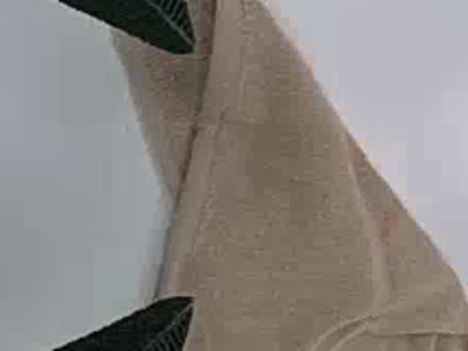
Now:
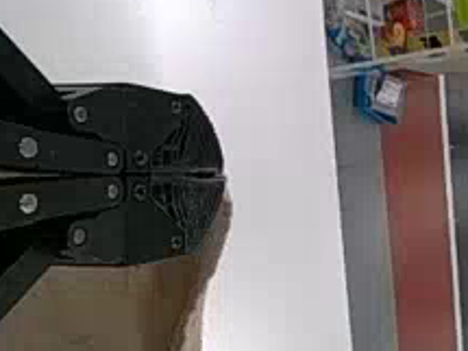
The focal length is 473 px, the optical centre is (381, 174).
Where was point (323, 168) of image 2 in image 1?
out of view
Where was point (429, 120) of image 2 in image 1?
out of view
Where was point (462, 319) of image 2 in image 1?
out of view
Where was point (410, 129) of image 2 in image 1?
out of view
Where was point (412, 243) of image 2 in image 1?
out of view
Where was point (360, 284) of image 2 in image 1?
out of view
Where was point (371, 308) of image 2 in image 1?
out of view
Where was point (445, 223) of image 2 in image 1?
out of view
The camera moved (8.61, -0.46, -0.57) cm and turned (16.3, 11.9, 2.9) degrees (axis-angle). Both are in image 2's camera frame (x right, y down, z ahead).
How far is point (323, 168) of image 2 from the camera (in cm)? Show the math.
Same point in image 1: out of view, so can't triangulate
Estimated depth ≈ 57.4 cm
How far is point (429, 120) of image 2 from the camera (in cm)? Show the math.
Same point in image 1: out of view, so can't triangulate
Estimated depth ≈ 297.3 cm
